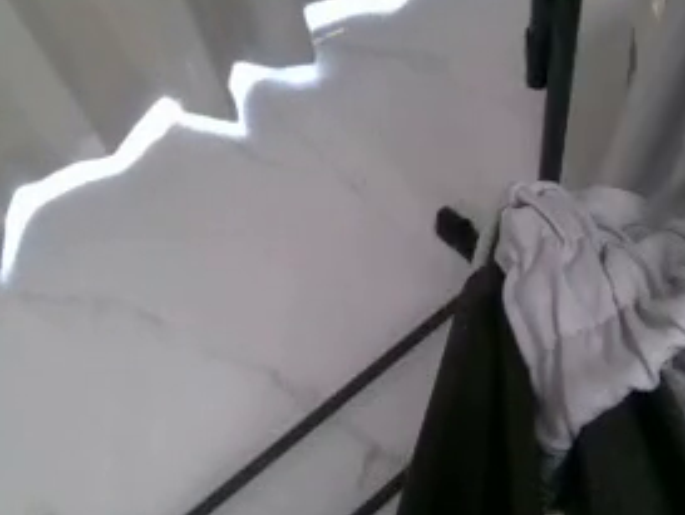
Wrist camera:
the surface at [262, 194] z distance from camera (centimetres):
133.7
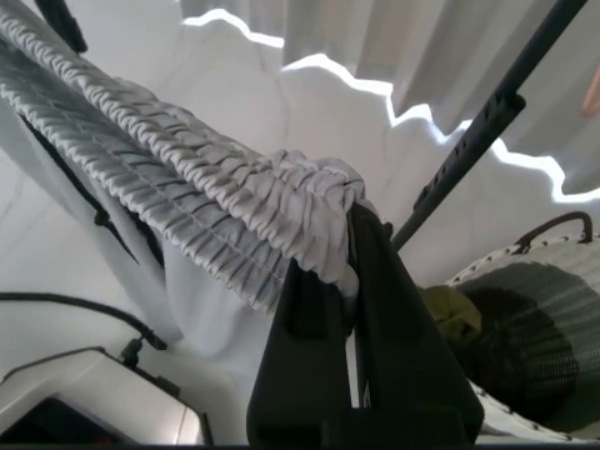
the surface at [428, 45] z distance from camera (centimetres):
110.7
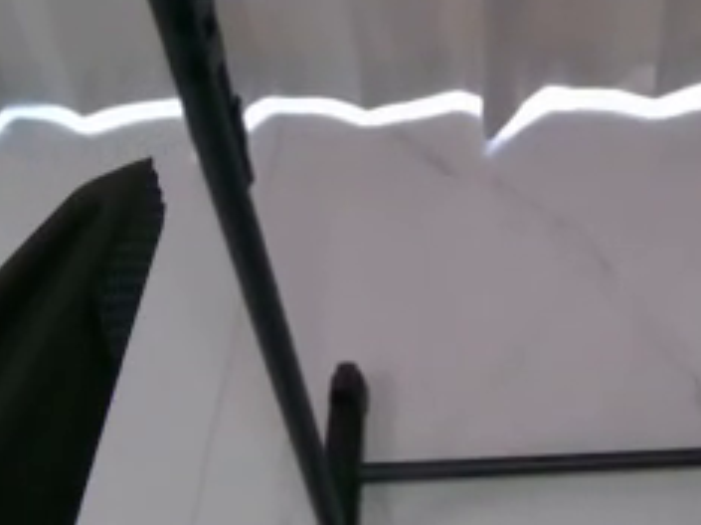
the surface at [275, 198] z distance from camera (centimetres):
132.5
